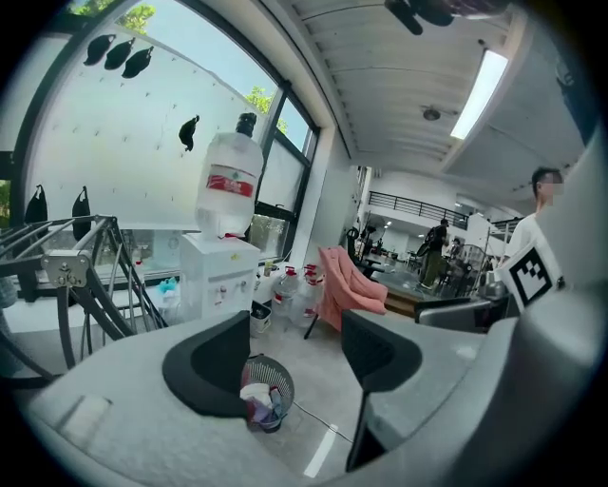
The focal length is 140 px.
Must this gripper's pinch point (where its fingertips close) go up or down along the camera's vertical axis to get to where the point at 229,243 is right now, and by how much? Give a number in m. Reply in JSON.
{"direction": "up", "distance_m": 0.045}

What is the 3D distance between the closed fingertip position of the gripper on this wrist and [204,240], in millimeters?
595

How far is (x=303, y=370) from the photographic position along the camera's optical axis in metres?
0.833

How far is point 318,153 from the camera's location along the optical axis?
1945mm

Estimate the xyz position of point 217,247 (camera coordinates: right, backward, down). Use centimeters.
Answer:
(-31.6, -51.4, 2.6)

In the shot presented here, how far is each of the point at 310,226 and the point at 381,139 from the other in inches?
83.64

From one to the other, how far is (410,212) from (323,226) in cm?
607.3

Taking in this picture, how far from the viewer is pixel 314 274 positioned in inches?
60.08

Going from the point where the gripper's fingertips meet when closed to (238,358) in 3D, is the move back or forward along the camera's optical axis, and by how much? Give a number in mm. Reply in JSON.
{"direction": "back", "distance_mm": 40}

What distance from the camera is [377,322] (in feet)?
0.207

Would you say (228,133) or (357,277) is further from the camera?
(357,277)

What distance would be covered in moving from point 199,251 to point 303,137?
2144 millimetres

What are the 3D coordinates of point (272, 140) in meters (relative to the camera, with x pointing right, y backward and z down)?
(-0.264, -1.254, -1.009)

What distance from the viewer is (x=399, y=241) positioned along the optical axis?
5.771m

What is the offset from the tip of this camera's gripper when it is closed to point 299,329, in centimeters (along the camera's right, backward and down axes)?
(0.3, -116.9, 81.4)

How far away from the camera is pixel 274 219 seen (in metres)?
1.837

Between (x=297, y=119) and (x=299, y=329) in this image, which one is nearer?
(x=299, y=329)

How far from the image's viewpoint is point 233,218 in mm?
561

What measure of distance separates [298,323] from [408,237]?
21.689ft

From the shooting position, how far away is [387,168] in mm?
2588

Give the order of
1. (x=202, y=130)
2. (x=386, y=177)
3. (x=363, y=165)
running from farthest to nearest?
(x=386, y=177) > (x=363, y=165) > (x=202, y=130)

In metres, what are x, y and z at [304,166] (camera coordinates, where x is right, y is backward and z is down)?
(0.085, -1.951, -1.080)

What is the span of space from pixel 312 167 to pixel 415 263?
553.2cm

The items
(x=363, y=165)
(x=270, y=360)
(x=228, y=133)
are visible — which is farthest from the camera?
(x=363, y=165)

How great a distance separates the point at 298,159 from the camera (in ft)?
5.798

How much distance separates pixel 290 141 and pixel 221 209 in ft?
4.776

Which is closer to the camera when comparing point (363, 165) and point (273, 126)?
point (273, 126)
